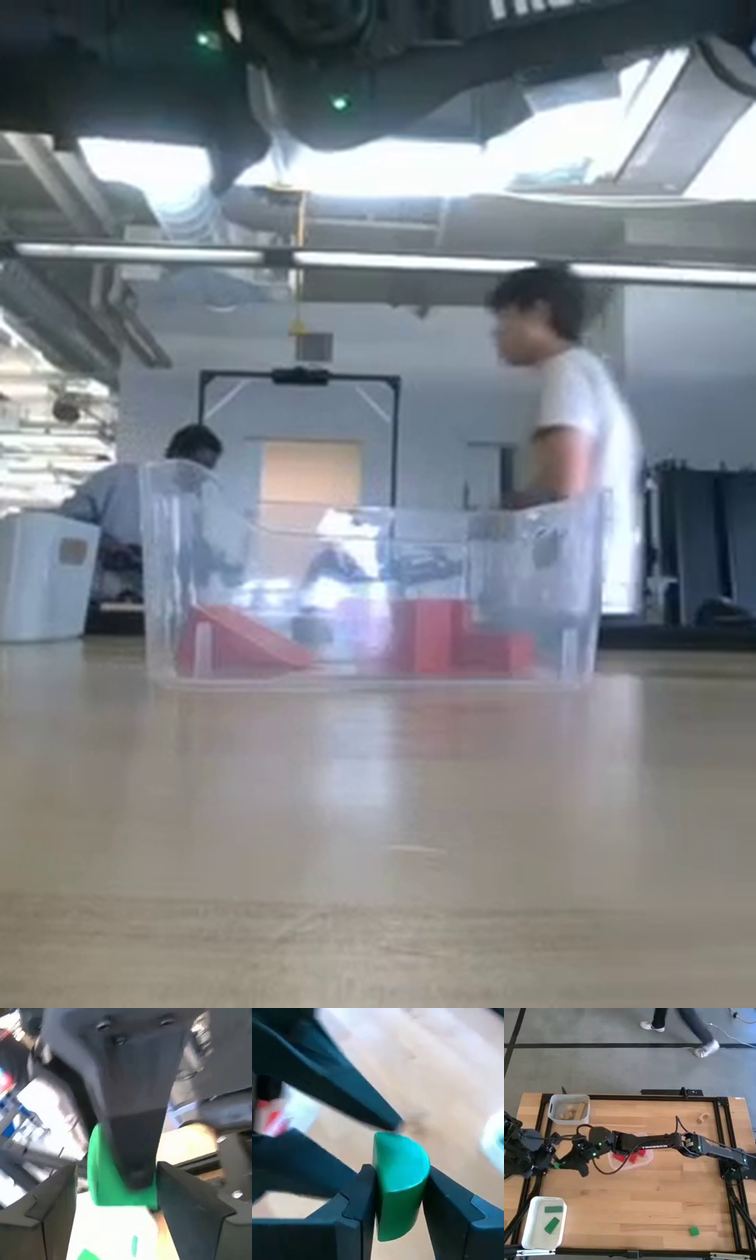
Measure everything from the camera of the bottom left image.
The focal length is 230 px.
From the fingertips, the distance to the green block seen at (x=103, y=1179) comes to 0.4 in.
